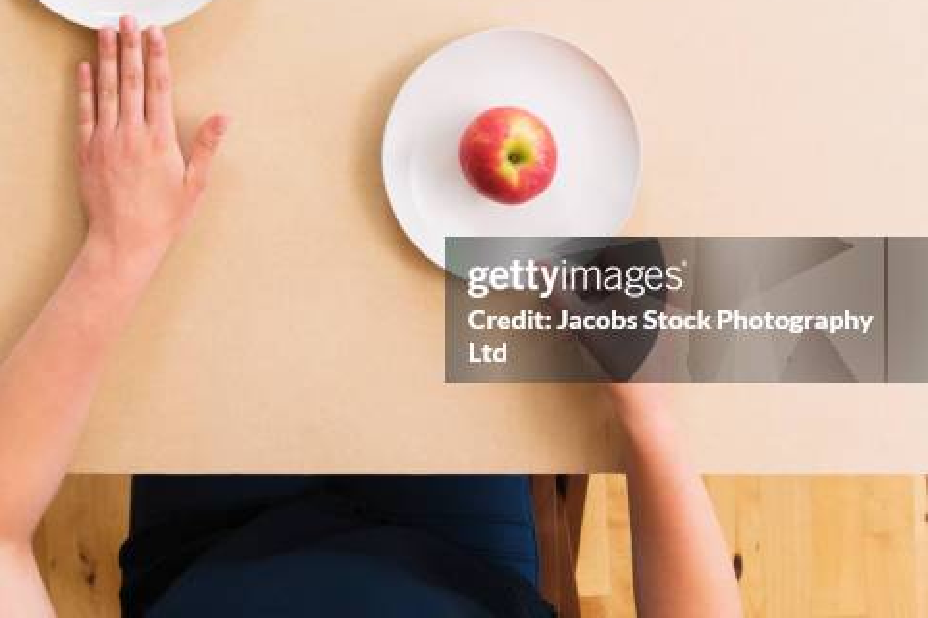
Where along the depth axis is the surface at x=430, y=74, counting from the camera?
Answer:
About 119.3 centimetres.
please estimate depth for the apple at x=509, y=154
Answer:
About 116.6 centimetres.
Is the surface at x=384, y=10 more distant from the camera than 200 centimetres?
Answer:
Nope.
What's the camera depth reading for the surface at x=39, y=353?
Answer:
About 116.9 centimetres.
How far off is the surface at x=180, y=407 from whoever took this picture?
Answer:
About 120.6 centimetres.
